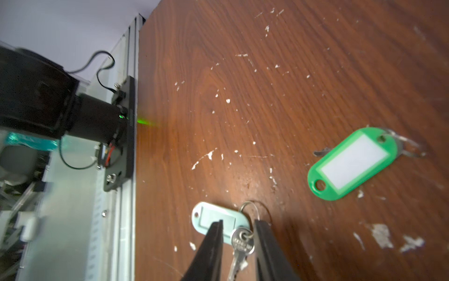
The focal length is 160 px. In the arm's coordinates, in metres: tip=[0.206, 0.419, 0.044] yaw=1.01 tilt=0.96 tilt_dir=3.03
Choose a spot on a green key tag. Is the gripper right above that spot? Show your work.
Green key tag: at (370, 149)
Where the gripper would land: (247, 227)
Offset right in the picture ≈ 0.077 m
Offset up in the picture ≈ 0.040 m
Picture right, in the arm's axes = (cos(yaw), sin(yaw)) = (cos(1.01), sin(1.01)) = (0.532, 0.847)
Picture up, in the arm's axes = (-sin(yaw), cos(yaw)) = (-0.847, 0.532)
Move = offset right * picture right + offset up * picture up = 0.077 * (0.532, 0.847) + 0.040 * (-0.847, 0.532) = (0.007, 0.086) m
Goal = tip + move = (0.206, 0.419) + (0.007, 0.086) = (0.213, 0.505) m
Distance to move = sqrt(0.007^2 + 0.086^2) = 0.086 m
Lined up (within 0.02 m)? 0.086 >= 0.02, so no
